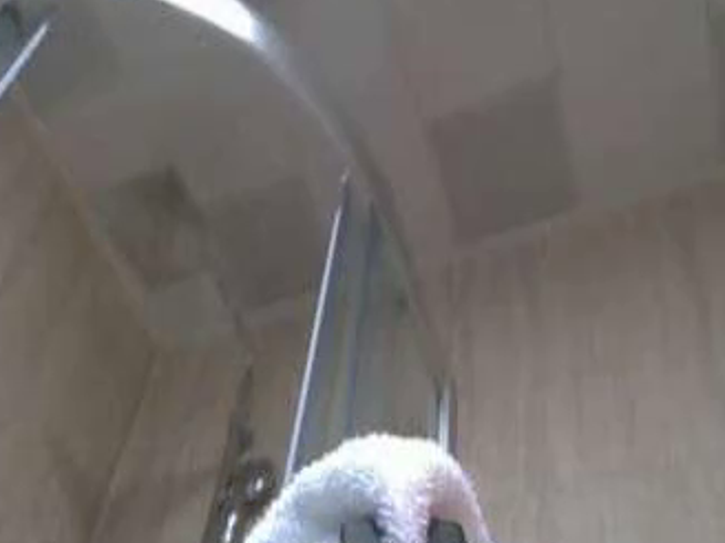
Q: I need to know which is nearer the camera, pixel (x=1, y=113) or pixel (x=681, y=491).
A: pixel (x=681, y=491)
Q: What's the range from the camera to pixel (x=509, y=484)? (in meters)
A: 1.33
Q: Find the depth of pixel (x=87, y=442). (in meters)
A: 1.73
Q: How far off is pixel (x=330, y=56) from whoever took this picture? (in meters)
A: 1.59
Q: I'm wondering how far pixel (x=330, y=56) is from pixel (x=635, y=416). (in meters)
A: 0.84
